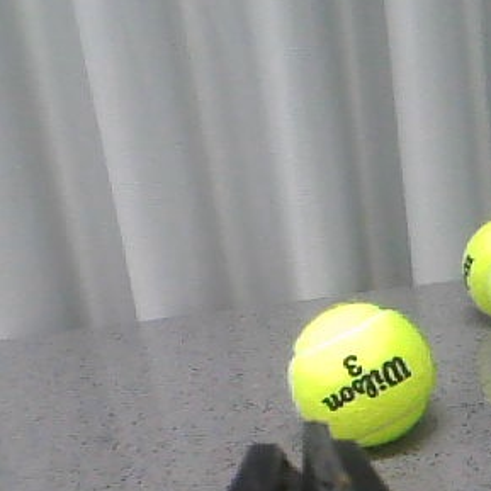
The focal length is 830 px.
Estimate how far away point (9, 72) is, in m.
0.645
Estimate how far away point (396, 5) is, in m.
0.611
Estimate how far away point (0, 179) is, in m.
0.659
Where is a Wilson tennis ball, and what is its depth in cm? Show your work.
Pixel: (362, 371)
Edge pixels: (293, 353), (430, 392)
Apparent span = sqrt((430 - 293)^2 + (392 - 353)^2) = 142 px
Real span ≈ 6.5 cm
Distance from the camera = focal length * real span / apparent span = 830 * 6.5 / 142 = 38.0 cm
